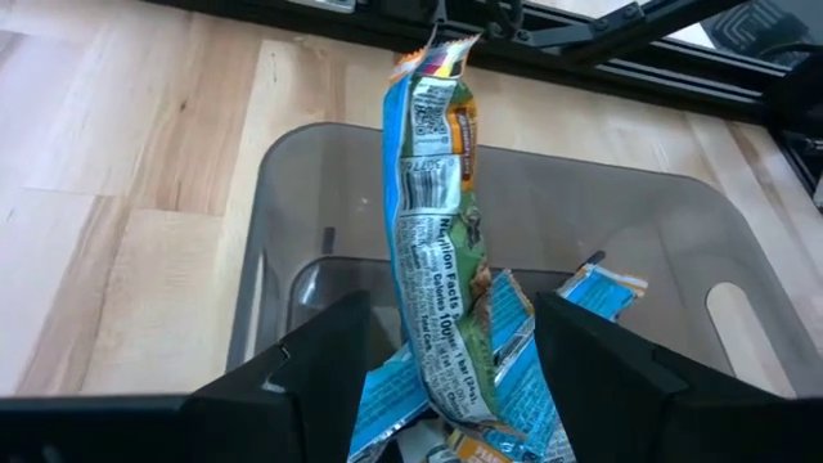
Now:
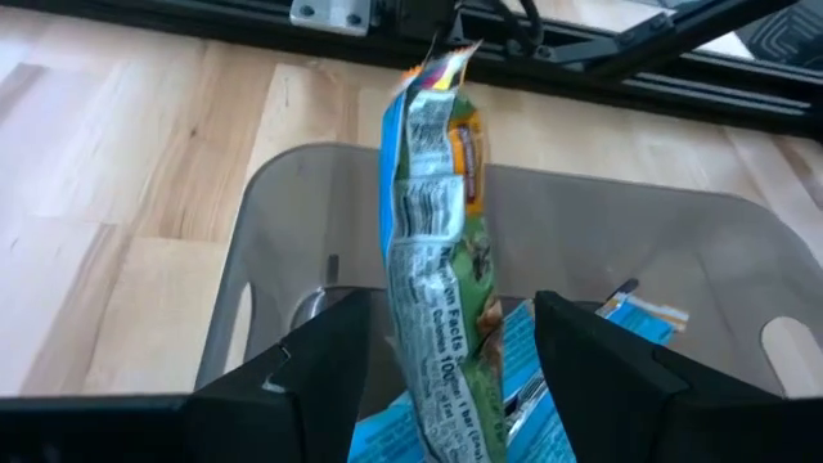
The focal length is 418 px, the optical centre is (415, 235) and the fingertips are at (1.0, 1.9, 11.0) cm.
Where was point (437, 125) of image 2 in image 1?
[438, 109]
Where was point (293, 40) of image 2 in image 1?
[278, 14]
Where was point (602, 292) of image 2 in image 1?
[573, 263]
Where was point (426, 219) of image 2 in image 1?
[426, 193]
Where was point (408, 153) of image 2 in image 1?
[412, 134]
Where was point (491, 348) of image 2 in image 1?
[481, 307]
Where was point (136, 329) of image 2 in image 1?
[141, 298]
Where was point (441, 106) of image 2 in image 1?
[443, 92]
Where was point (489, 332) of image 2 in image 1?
[480, 294]
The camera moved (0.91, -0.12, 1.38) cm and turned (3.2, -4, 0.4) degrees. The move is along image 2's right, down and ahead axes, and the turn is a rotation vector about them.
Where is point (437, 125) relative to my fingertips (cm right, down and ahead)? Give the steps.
Same point in image 1: (438, 109)
Lens distortion: small
Corrected for the turn = (438, 109) rotated by (-3.2, 4, -0.4) degrees = (466, 133)
Parallax in x = 466 − 437 = 29 px
Pixels from centre = 466 − 415 = 51 px
Depth = (focal length × move right − pixels from centre × move ahead) / parallax = (418 × 0.91 − 51 × 1.38) / 29 = (380.38 − 70.38) / 29 = 310 / 29 = 10.7 cm
Right of the camera = (x − centre x) × depth / focal length = (437 − 415) × 10.7 / 418 = 0.6 cm
Down from the camera = (y − centre y) × depth / focal length = (125 − 235) × 10.7 / 418 = -2.8 cm
From the fingertips = (right, down, depth) − fingertips = (0.6, -2.8, 10.7) − (1.0, 1.9, 11.0) = (-0.4, -4.7, -0.3) cm
If I closed now, would that point be between the fingertips? no
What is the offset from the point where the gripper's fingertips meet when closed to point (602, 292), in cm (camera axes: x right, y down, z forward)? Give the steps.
Same point in image 1: (573, 263)
Lens distortion: small
Corrected for the turn = (573, 263) rotated by (-3.2, 4, -0.4) degrees = (609, 287)
Parallax in x = 609 − 602 = 7 px, too small to triangulate
Depth by eye ≈ 21.5 cm
Right of the camera = (x − centre x) × depth / focal length = (602 − 415) × 21.5 / 418 = 9.6 cm
Down from the camera = (y − centre y) × depth / focal length = (292 − 235) × 21.5 / 418 = 2.9 cm
From the fingertips = (right, down, depth) − fingertips = (9.6, 2.9, 21.5) − (1.0, 1.9, 11.0) = (8.6, 1.0, 10.5) cm
If I closed now, would that point be between the fingertips? no
